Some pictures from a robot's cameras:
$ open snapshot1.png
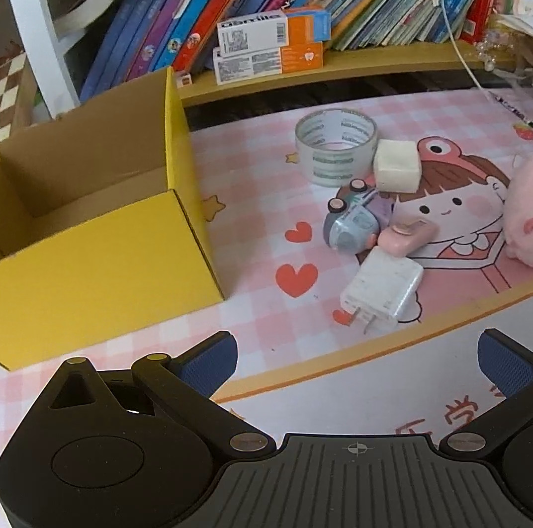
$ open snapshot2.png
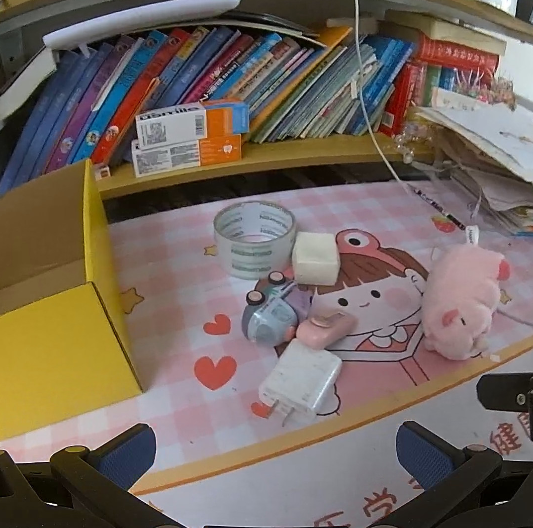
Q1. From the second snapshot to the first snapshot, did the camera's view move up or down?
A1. down

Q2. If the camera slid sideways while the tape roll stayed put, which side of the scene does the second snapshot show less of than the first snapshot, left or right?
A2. left

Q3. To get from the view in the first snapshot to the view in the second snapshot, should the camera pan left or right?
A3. right

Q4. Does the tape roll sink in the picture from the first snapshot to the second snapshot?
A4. yes

